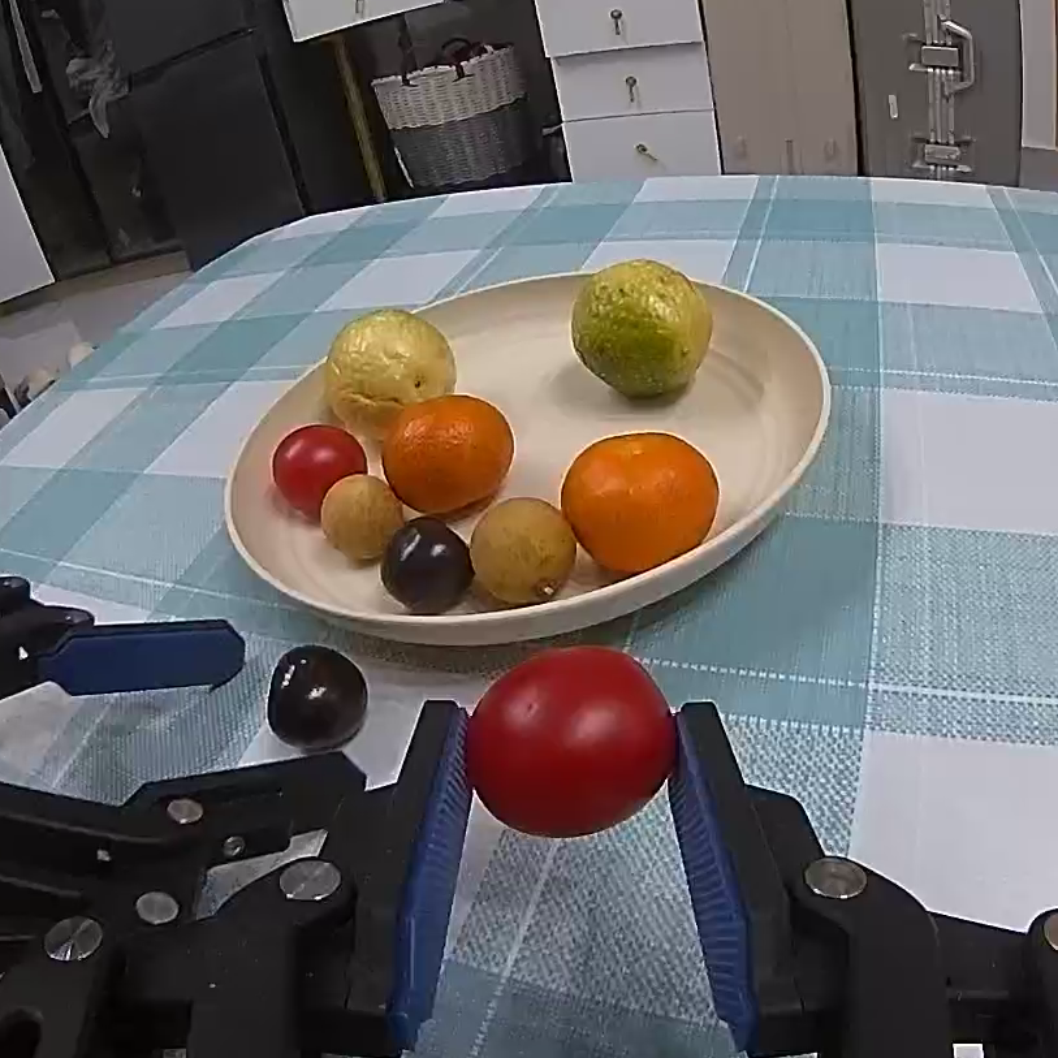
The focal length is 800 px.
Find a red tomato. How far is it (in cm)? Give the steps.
Position in the image: (569, 741)
Edge pixels: (483, 801), (655, 686)
Span in the image = sqrt((655 - 483)^2 + (801 - 686)^2) = 207 px
True span ≈ 3.0 cm
Distance = focal length * true span / span in the image = 800 * 3.0 / 207 = 11.6 cm
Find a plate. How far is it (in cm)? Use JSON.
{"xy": [758, 406], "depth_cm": 26.7}
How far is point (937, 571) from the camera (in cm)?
20.3
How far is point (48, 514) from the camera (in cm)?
31.8
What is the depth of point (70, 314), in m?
2.856
